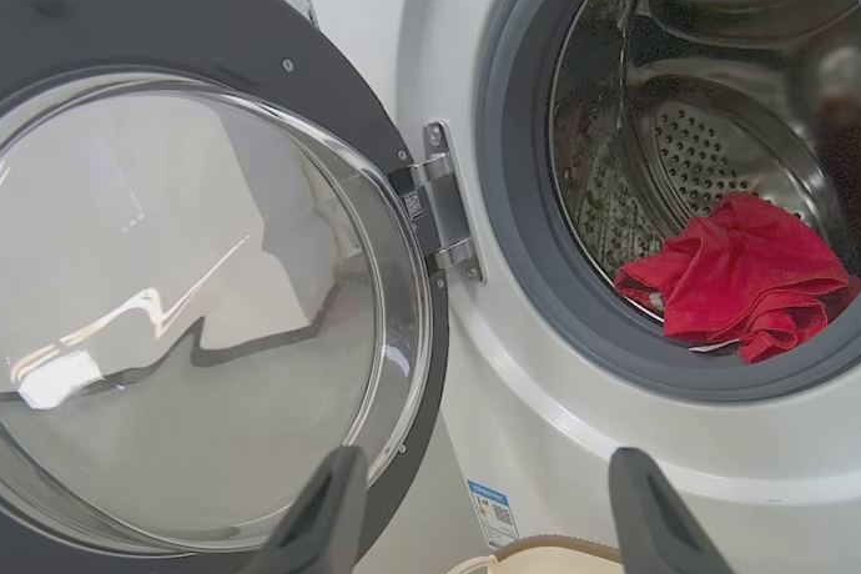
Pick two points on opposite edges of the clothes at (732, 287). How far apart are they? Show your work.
Physical span ≈ 12.9 cm
Edges: (676, 341), (803, 222)
Span in pixels = √((803 − 676)² + (341 − 222)²) = 174 px
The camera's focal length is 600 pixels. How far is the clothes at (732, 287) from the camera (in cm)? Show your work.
Distance = focal length × physical span / span in pixels = 600 × 12.9 / 174 = 44.5 cm
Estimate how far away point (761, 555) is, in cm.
43.4
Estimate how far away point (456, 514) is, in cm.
81.4
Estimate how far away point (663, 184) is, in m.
0.648
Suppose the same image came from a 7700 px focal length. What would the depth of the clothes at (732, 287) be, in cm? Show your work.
Distance = focal length × physical span / span in pixels = 7700 × 12.9 / 174 = 570.9 cm
